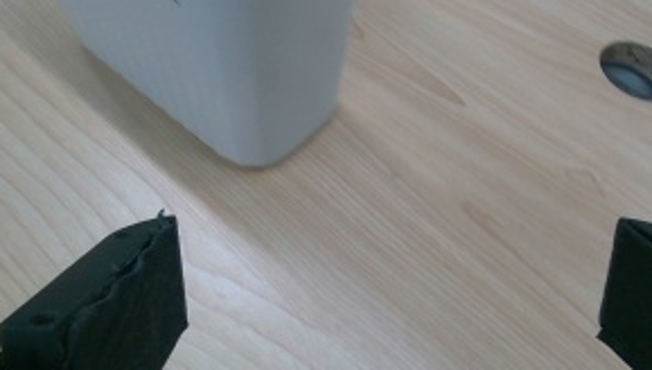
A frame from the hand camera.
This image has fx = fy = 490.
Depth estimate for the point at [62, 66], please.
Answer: Roughly 10.4 in.
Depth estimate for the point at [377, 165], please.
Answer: Roughly 9.5 in.
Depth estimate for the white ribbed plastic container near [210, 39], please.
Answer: Roughly 6.6 in.
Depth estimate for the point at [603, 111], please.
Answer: Roughly 10.6 in.
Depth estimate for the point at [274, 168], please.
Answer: Roughly 9.4 in.
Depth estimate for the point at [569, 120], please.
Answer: Roughly 10.5 in.
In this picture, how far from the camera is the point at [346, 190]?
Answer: Close to 9.2 in.
